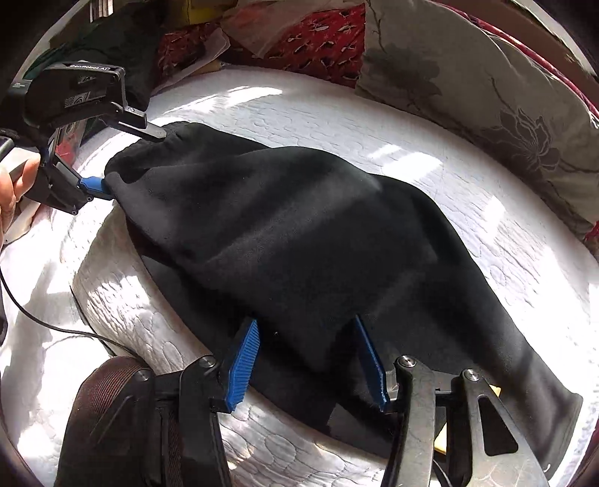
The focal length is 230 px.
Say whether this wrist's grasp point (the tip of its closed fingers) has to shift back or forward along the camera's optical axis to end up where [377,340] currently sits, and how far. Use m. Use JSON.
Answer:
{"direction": "back", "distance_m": 0.038}

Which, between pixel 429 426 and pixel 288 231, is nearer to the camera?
pixel 429 426

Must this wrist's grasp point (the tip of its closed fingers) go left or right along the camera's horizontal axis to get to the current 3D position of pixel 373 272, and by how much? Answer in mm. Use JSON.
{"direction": "right", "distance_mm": 40}

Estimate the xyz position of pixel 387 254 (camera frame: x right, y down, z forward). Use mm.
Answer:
(53, -2, 143)

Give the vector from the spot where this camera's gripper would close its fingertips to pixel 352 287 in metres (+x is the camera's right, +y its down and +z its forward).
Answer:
(0.026, -0.019, 0.002)

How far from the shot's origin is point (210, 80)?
0.406 m

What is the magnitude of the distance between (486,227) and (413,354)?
0.598 feet

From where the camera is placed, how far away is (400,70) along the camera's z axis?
0.299 metres

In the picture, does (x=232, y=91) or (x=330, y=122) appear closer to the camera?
(x=330, y=122)

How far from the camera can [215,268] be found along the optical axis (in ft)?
0.435

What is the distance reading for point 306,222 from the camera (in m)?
0.147

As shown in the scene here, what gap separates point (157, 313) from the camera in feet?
0.443

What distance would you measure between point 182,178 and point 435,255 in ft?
0.666

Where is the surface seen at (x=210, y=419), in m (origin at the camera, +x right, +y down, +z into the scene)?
(-0.027, 0.046, 0.049)

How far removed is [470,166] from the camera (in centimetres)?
25.9

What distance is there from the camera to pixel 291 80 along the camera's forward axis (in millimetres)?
397

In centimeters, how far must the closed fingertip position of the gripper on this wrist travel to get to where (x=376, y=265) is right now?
5.4

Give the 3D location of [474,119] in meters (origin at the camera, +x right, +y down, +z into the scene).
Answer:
(0.315, -0.257, 0.282)

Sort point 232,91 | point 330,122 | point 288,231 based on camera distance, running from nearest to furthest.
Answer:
point 288,231, point 330,122, point 232,91

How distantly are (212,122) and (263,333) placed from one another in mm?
283

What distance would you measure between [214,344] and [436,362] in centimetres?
13.5

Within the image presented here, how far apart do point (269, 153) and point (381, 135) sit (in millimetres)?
177

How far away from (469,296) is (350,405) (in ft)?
0.341

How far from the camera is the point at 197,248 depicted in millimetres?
139

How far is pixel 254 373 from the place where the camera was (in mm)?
114

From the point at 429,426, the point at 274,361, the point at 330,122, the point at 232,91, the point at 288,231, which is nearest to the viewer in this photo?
the point at 429,426

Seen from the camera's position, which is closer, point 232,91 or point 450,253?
point 450,253
